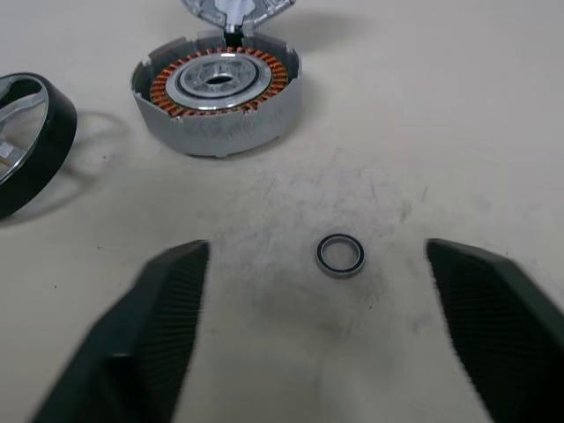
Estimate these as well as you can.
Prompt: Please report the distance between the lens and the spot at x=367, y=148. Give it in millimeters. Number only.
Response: 185

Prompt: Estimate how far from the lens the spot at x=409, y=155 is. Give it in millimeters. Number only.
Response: 180

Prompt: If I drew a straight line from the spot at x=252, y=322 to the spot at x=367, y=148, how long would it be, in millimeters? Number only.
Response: 109

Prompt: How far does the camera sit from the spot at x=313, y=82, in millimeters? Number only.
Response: 228

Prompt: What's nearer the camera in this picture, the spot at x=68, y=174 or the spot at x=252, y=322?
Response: spot at x=252, y=322

